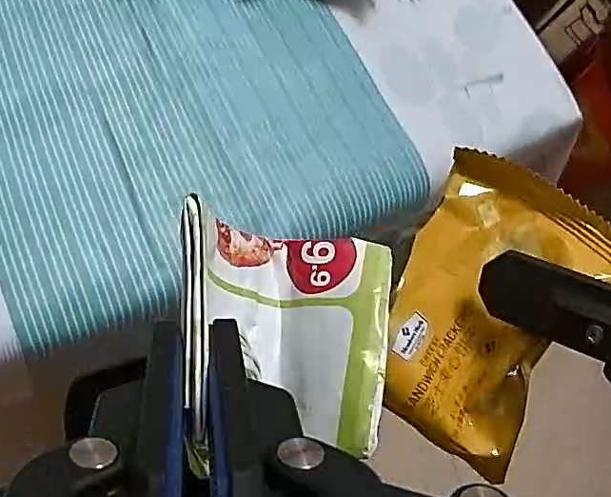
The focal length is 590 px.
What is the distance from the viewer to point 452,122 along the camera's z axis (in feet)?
1.140

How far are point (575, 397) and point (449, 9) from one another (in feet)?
3.557

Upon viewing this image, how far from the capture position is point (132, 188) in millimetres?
255

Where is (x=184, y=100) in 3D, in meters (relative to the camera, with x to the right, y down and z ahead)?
(-0.059, -0.074, 0.280)

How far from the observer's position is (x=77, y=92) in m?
0.258

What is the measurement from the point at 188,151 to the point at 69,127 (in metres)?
0.058

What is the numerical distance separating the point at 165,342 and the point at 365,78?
0.851 feet

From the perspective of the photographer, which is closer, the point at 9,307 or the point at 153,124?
the point at 9,307

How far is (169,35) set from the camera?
289 millimetres

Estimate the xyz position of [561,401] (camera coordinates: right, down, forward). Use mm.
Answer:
(577, 340, 1180)

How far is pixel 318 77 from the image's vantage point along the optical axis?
31.8 centimetres

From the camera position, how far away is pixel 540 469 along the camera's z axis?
43.80 inches

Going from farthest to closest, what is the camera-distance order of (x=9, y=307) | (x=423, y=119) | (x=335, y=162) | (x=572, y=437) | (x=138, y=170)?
(x=572, y=437) → (x=423, y=119) → (x=335, y=162) → (x=138, y=170) → (x=9, y=307)

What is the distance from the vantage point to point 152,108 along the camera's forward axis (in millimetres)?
271

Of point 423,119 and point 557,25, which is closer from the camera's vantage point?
point 423,119

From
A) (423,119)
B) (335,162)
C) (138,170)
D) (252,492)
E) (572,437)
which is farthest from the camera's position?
(572,437)

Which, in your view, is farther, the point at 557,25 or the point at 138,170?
the point at 557,25

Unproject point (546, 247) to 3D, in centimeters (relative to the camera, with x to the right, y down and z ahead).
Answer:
(7.2, 0.1, 16.3)

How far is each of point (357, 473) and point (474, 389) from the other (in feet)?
0.289

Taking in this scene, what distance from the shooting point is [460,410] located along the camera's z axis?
0.515 feet

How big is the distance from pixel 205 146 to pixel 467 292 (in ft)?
0.523

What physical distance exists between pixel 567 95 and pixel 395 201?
0.675ft

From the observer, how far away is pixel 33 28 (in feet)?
0.853
